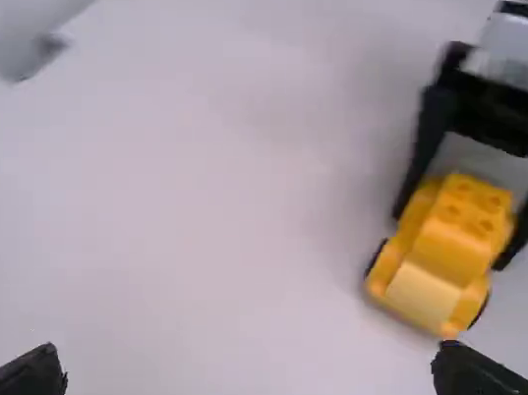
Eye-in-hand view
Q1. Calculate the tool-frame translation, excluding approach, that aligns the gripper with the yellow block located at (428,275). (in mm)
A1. It's 93 mm right and 37 mm down.

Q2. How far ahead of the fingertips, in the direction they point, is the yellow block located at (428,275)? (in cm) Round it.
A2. 10 cm more.

